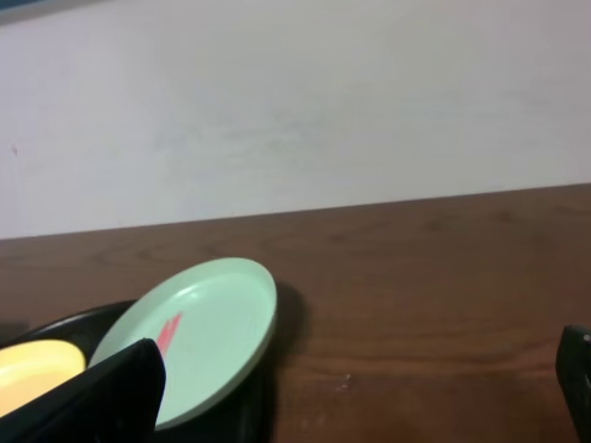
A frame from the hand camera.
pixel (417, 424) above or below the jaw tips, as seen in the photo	below
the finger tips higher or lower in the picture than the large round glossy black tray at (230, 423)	higher
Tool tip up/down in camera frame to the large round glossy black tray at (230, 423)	down
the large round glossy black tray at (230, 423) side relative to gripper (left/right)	left
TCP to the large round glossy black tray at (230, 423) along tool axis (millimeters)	138
